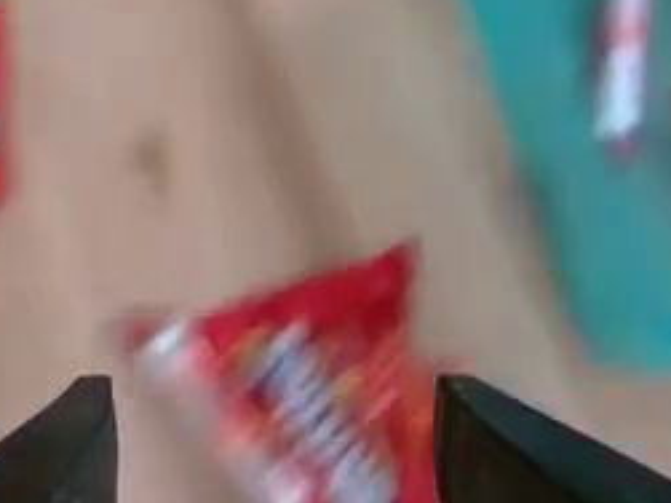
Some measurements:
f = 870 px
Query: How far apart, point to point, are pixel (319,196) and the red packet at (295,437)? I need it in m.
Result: approx. 0.075 m
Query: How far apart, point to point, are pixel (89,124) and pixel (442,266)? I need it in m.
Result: approx. 0.118 m
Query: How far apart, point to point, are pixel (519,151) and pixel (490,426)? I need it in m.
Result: approx. 0.193 m
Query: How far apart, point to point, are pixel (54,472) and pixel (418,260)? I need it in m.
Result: approx. 0.198 m
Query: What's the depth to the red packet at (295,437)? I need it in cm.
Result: approx. 23.7 cm
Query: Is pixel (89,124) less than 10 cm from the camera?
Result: no
